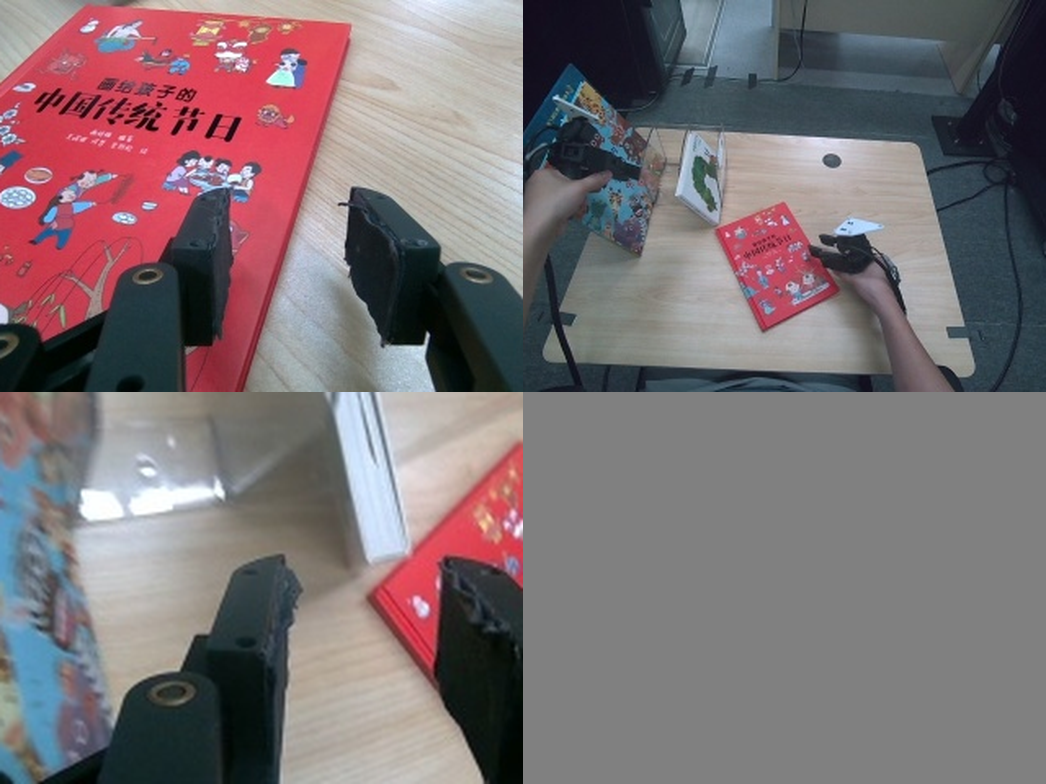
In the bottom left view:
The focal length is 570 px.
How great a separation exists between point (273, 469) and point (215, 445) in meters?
0.066

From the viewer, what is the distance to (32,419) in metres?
0.251

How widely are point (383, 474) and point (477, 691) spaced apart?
12.5 cm

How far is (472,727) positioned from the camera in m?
0.088

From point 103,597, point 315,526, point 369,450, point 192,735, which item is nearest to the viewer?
point 192,735

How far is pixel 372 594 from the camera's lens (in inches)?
12.68

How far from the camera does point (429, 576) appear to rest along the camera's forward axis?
33.5 cm

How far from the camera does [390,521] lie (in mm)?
196

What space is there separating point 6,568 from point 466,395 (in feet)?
0.641

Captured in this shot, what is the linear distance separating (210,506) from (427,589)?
136 mm

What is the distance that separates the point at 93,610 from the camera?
27.5 cm

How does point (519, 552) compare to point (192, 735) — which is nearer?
point (192, 735)

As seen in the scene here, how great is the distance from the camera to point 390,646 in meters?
0.331

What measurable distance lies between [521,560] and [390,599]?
10.8cm

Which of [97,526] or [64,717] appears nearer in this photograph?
[64,717]

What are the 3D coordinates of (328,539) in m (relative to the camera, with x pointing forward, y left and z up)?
(0.324, -0.039, 0.028)

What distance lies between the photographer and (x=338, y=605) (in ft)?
1.056

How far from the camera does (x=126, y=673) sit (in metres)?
0.276

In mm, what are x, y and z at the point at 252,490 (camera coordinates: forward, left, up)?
(311, 4, 53)

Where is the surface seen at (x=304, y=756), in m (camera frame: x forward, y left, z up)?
(0.303, -0.024, -0.091)

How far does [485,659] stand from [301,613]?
22.9cm

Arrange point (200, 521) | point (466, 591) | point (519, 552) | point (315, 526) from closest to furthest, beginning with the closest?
point (466, 591)
point (200, 521)
point (315, 526)
point (519, 552)
